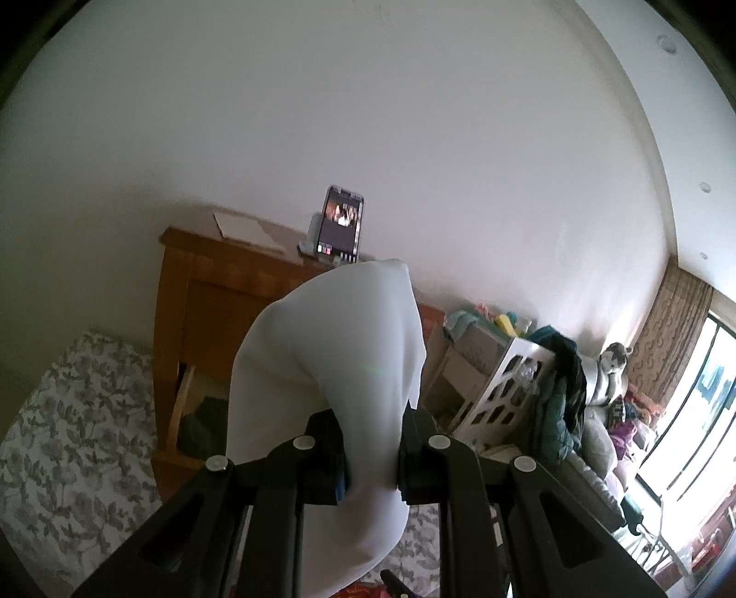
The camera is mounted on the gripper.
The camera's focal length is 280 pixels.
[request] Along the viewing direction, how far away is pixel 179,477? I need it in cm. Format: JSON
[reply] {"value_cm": 25}
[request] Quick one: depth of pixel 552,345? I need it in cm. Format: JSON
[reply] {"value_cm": 97}
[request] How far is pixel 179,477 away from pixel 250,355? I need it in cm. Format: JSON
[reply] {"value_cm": 29}
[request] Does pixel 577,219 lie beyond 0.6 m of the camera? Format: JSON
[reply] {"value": true}
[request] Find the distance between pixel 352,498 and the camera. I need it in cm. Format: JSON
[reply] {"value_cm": 8}
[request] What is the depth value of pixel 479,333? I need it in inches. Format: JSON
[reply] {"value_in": 35}
